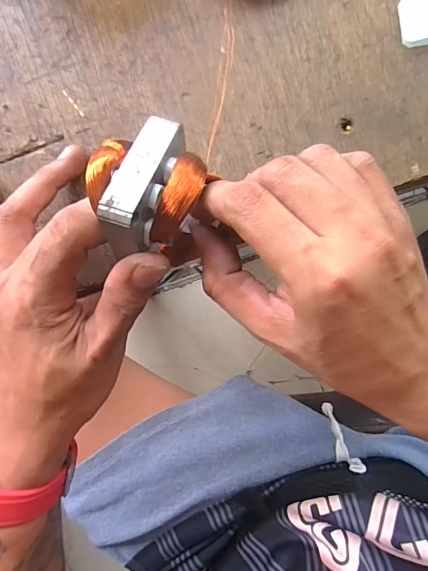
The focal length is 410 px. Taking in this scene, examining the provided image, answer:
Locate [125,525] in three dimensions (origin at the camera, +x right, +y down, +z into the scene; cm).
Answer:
(-7.9, 22.2, 38.6)

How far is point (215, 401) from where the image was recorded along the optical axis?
0.439 meters

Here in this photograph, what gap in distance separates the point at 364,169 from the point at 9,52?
21.4cm

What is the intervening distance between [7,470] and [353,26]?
0.990 ft

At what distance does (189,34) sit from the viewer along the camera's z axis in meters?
0.227

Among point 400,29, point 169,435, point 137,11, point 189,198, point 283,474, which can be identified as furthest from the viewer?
point 169,435

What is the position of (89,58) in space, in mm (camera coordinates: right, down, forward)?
(-69, -129, 239)

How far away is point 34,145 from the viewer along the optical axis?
251 millimetres

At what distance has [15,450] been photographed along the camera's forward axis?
22.7 cm

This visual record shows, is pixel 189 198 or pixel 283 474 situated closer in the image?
pixel 189 198

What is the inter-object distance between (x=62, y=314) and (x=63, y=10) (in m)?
0.173

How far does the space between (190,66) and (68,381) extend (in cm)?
18.1

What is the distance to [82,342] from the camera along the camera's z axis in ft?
0.689

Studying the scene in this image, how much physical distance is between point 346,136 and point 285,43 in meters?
0.061

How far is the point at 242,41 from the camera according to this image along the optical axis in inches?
8.76

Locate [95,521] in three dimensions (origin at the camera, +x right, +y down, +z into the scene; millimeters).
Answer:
(-109, 221, 395)

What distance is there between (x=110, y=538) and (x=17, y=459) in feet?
0.710

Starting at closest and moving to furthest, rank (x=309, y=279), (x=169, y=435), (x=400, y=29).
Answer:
(x=309, y=279), (x=400, y=29), (x=169, y=435)

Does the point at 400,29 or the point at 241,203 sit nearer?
the point at 241,203

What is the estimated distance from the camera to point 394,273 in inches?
6.17

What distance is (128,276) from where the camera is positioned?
7.31 inches

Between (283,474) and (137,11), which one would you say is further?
(283,474)

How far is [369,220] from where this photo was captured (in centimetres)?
15.6
